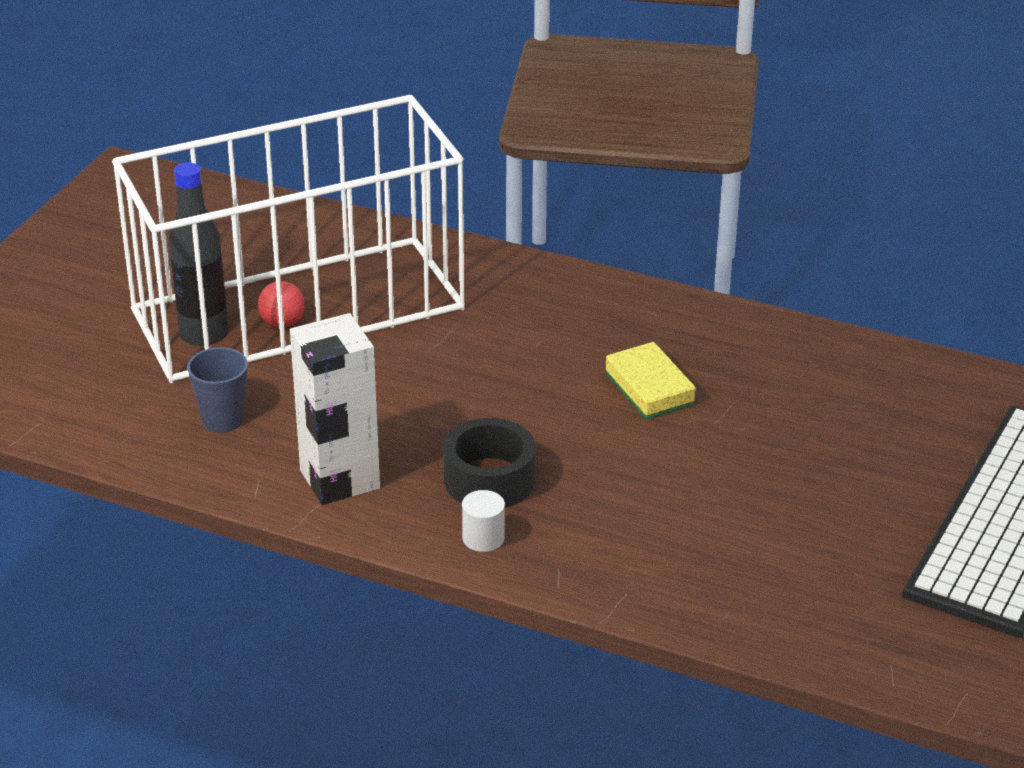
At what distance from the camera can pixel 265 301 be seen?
2581 millimetres

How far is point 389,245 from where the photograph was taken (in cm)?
254.2

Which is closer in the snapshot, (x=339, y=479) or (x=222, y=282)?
(x=339, y=479)

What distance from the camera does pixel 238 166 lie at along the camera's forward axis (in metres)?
4.536

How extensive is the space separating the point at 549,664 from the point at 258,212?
3.083 feet

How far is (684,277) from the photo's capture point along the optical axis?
13.812ft

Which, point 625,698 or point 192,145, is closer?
point 192,145

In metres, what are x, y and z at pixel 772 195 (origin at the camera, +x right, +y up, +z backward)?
(0.543, 0.393, -4.451)

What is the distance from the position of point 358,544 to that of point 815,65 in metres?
2.881

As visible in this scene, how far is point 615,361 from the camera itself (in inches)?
99.00

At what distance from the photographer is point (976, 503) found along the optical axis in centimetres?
232.9

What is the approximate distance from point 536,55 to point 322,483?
1814mm

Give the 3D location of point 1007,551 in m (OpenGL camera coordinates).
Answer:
(0.526, -0.178, -2.267)

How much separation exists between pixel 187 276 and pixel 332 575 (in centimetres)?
109.1

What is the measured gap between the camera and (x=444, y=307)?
2.633 m

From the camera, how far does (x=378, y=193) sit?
269.1cm
